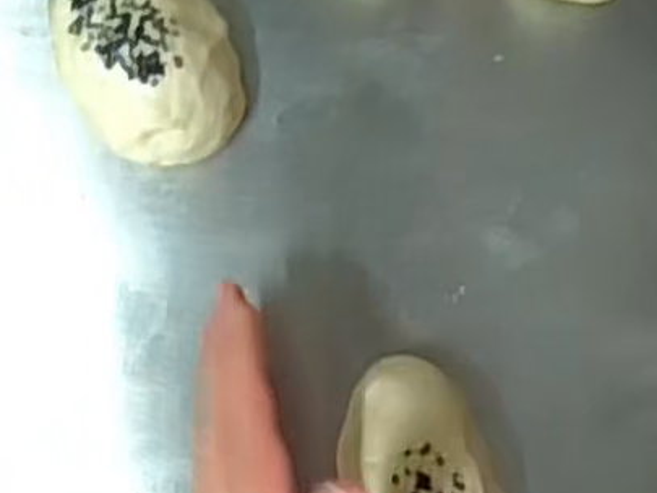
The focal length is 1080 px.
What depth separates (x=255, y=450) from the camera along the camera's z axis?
12.91 inches

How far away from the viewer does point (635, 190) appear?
42.7 centimetres

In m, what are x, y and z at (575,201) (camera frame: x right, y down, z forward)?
(0.093, -0.016, 0.427)

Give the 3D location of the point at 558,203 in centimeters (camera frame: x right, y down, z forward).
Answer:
(8.7, -1.6, 42.6)

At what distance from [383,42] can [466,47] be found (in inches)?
1.25

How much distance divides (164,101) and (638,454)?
0.729 feet

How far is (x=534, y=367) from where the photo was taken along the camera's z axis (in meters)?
0.420

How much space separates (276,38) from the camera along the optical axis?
17.19 inches

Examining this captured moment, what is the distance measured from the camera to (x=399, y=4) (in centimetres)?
43.4

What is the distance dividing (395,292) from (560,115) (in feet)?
0.305

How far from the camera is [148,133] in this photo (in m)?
0.397

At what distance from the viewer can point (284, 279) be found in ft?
1.386

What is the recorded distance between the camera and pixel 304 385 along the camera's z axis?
418 mm

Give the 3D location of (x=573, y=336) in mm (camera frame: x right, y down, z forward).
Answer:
(92, 35, 421)

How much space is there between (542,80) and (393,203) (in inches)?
2.92

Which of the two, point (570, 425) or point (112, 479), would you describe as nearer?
point (570, 425)

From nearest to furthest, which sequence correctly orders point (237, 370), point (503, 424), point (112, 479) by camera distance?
point (237, 370)
point (503, 424)
point (112, 479)

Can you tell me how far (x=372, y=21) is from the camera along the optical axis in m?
0.435

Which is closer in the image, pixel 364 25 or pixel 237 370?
pixel 237 370

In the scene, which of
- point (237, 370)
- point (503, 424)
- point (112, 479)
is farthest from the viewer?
point (112, 479)

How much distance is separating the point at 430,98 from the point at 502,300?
0.273ft

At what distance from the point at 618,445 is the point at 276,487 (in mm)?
158

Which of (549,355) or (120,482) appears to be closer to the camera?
(549,355)
